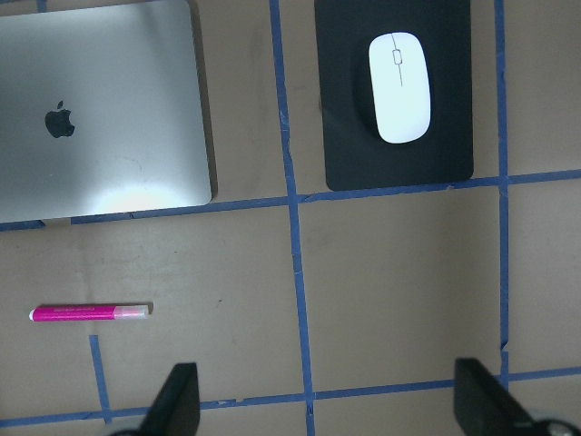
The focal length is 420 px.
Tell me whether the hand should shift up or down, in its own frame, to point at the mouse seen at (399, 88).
Up.
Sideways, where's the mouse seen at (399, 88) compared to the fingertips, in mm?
98 mm to the right.
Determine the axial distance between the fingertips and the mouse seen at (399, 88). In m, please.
Around 0.296 m.
